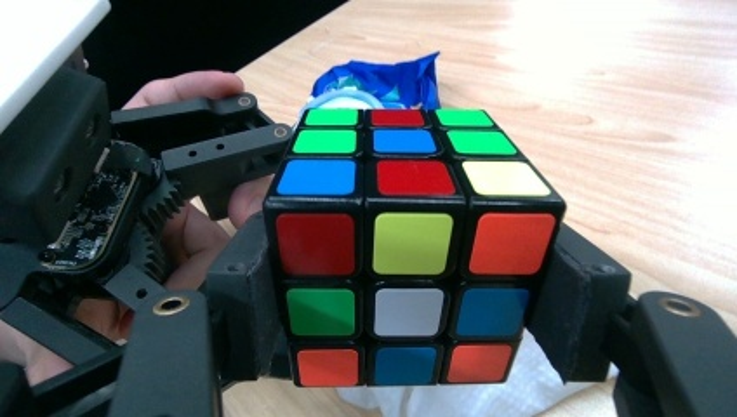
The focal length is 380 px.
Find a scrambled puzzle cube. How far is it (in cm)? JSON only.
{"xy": [412, 209], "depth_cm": 7.1}
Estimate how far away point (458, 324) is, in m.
0.086
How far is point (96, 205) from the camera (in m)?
0.123
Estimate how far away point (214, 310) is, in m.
0.065
